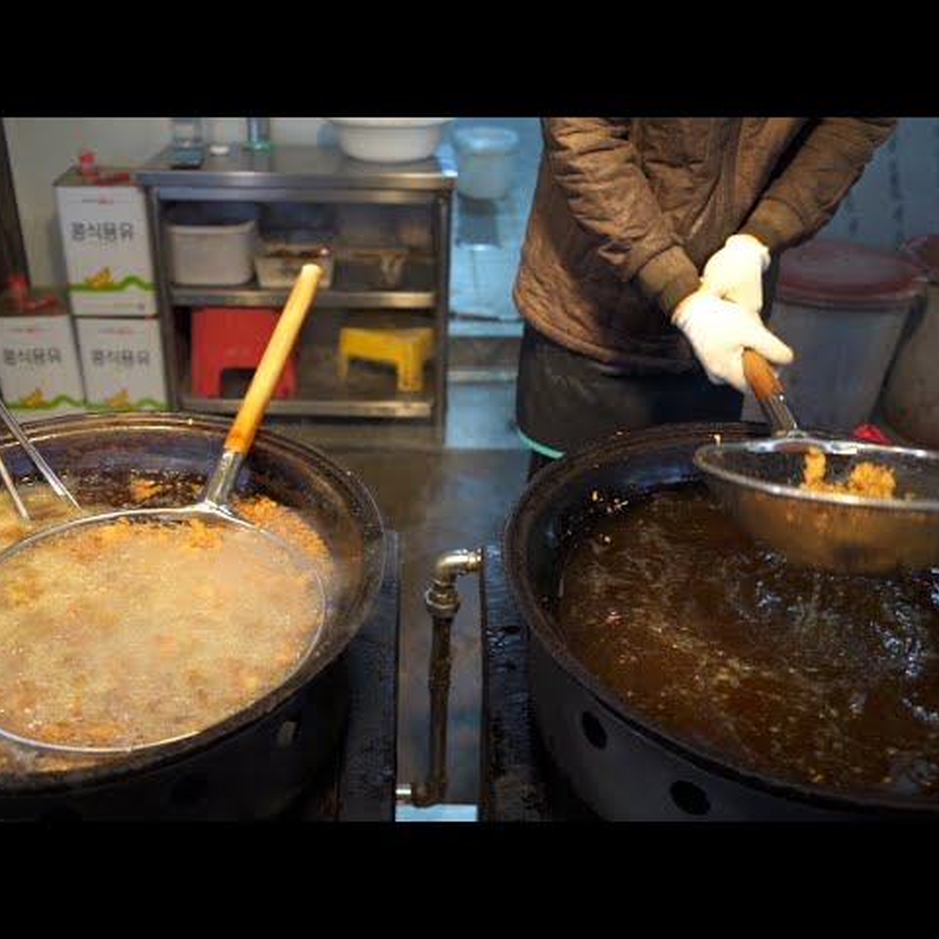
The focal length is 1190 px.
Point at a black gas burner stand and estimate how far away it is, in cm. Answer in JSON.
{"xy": [513, 718], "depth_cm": 134.9}
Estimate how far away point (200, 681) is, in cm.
123.3
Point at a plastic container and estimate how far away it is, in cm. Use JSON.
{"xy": [840, 329], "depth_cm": 279.8}
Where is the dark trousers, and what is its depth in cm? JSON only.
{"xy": [603, 398], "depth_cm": 193.3}
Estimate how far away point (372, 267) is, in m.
3.227
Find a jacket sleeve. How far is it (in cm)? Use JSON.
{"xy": [619, 204], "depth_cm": 164.5}
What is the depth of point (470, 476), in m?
3.057
